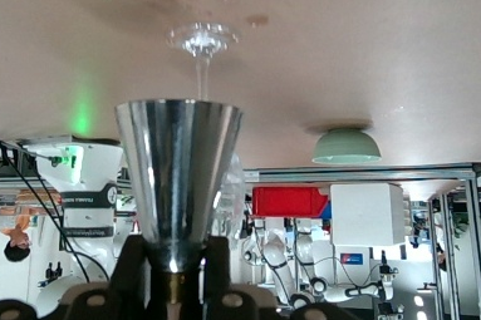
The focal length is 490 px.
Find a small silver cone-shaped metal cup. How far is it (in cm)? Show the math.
Pixel: (178, 142)
Opposite edges: (178, 99), (178, 271)
Apparent span = 271 − 99 = 172 px
Actual span ≈ 5.0 cm
Depth = focal length × actual span ÷ apparent span = 490 × 5.0 ÷ 172 = 14.2 cm
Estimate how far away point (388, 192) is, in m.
2.259
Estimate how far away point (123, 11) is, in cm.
41.1
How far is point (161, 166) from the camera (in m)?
0.140
